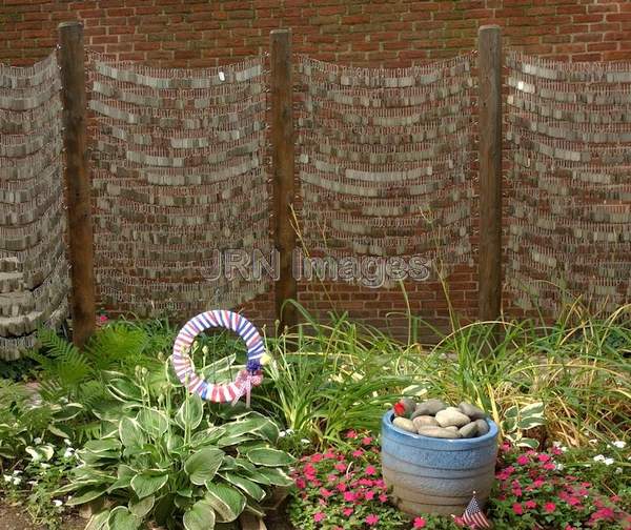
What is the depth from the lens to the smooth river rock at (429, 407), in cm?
364.3
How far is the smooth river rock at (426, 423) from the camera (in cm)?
352.0
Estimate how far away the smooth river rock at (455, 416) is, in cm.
349.6
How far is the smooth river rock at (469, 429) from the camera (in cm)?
342.0
